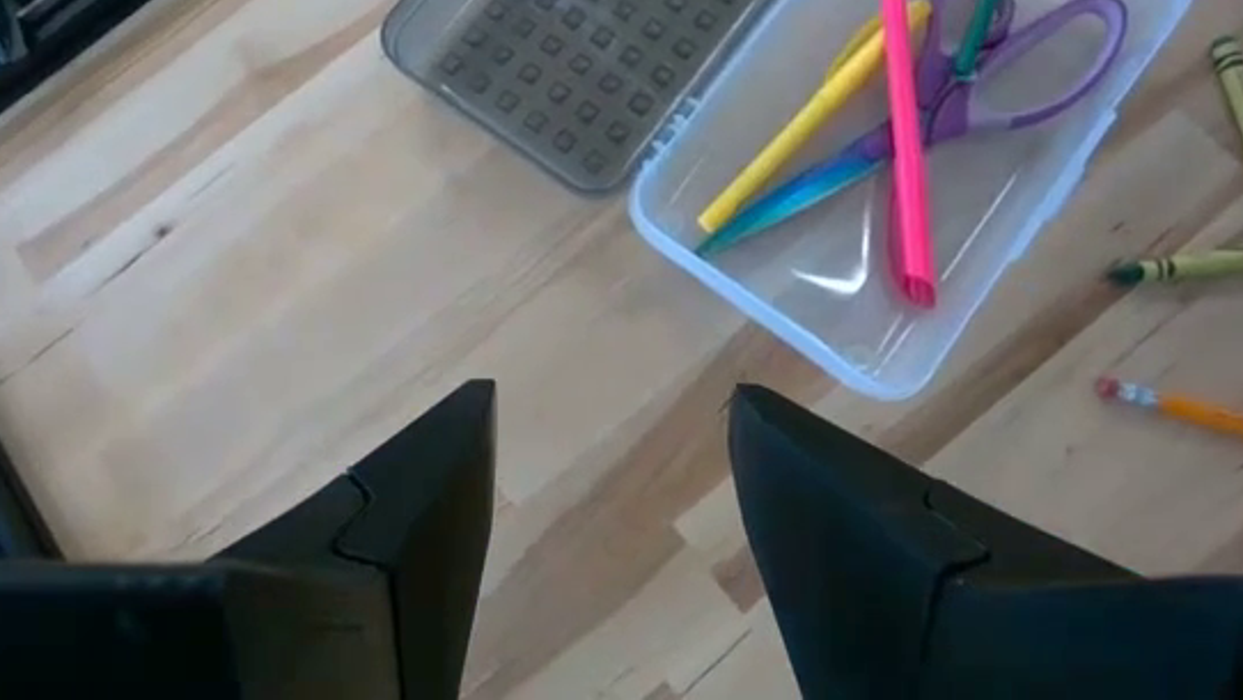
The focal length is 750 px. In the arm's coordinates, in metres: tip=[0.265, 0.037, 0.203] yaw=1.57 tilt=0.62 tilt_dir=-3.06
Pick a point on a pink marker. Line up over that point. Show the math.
Pink marker: pixel (900, 148)
Spot straight below the gripper: (614, 471)
Offset right in the picture ≈ 0.121 m
Offset up in the picture ≈ 0.128 m
Picture right, in the arm's axes = (cos(yaw), sin(yaw)) = (cos(1.57), sin(1.57)) = (0.001, 1.000)
Picture up, in the arm's axes = (-sin(yaw), cos(yaw)) = (-1.000, 0.001)
Move = offset right × picture right + offset up × picture up = 0.121 × (0.001, 1.000) + 0.128 × (-1.000, 0.001) = (-0.128, 0.121) m
New position = tip + move = (0.265, 0.037) + (-0.128, 0.121) = (0.137, 0.158) m
Length of the move = √((-0.128)² + 0.121²) = 0.176 m
Lined up already (within 0.02 m)? 0.176 ≥ 0.02, so no
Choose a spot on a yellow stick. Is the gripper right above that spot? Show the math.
Yellow stick: pixel (806, 115)
Spot straight below the gripper: (614, 471)
Offset right in the picture ≈ 0.085 m
Offset up in the picture ≈ 0.146 m
Picture right, in the arm's axes = (cos(yaw), sin(yaw)) = (cos(1.57), sin(1.57)) = (0.001, 1.000)
Picture up, in the arm's axes = (-sin(yaw), cos(yaw)) = (-1.000, 0.001)
Move = offset right × picture right + offset up × picture up = 0.085 × (0.001, 1.000) + 0.146 × (-1.000, 0.001) = (-0.146, 0.085) m
New position = tip + move = (0.265, 0.037) + (-0.146, 0.085) = (0.119, 0.122) m
Length of the move = √((-0.146)² + 0.085²) = 0.169 m
Lined up (within 0.02 m)? 0.169 ≥ 0.02, so no
